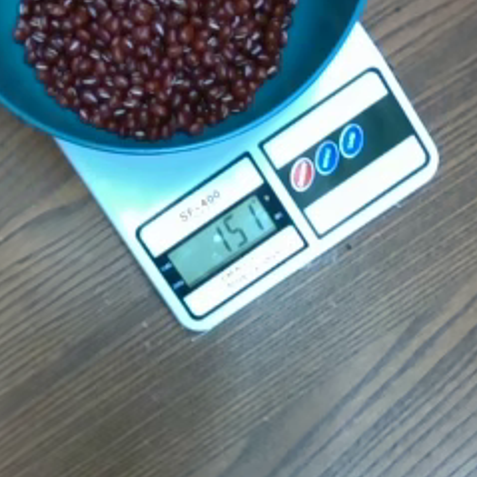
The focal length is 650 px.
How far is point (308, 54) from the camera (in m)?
0.268
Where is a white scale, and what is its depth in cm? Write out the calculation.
Pixel: (228, 210)
Opposite edges: (125, 241), (388, 66)
Size in the image = √((388 - 125)² + (241 - 66)²) = 316 px
Actual size ≈ 15.3 cm
Depth = focal length × actual size / size in the image = 650 × 15.3 / 316 = 31.5 cm
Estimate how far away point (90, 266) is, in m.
0.342
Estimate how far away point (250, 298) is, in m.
0.326
